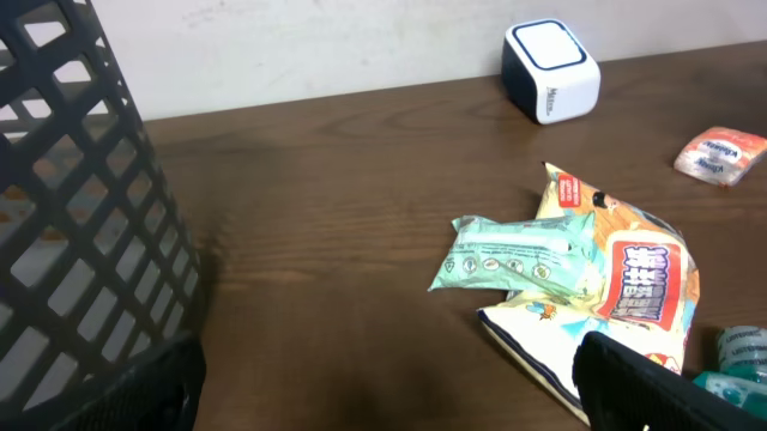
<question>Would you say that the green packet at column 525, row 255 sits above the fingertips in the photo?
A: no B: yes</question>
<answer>B</answer>
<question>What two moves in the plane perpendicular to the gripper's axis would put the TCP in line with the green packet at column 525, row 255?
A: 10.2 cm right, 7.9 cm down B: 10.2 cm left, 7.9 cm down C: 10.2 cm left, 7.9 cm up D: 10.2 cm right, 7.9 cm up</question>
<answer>A</answer>
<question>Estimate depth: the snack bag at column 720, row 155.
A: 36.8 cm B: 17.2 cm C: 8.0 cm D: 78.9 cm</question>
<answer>A</answer>
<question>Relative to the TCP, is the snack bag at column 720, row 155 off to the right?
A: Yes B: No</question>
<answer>A</answer>
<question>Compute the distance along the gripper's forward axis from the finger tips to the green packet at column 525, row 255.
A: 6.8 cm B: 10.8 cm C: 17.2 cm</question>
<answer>C</answer>
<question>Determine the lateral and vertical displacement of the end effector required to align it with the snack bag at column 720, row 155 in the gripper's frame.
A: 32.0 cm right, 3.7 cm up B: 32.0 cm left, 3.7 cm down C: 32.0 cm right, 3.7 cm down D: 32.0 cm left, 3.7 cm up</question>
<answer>C</answer>
